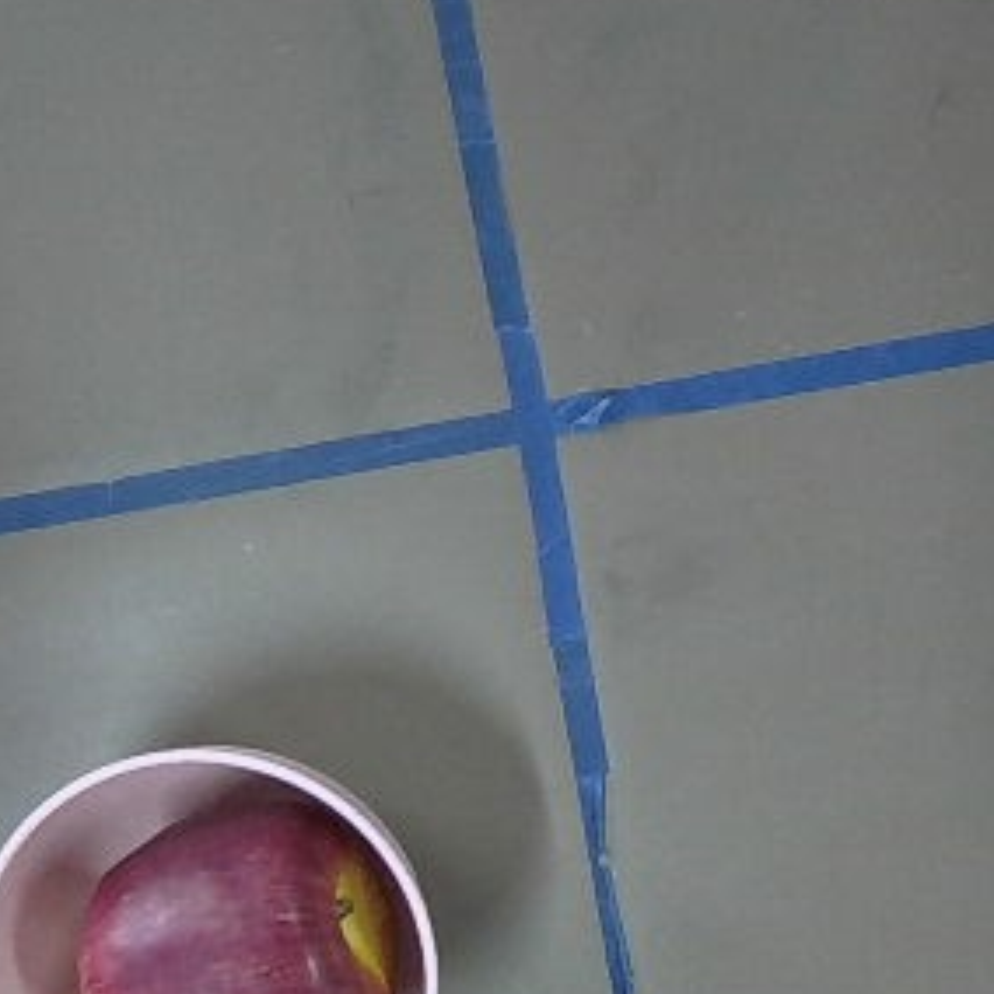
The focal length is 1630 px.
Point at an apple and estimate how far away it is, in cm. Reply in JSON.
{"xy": [236, 957], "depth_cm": 39.9}
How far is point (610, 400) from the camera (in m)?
0.445
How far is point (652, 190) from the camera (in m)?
0.437
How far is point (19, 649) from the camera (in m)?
0.458
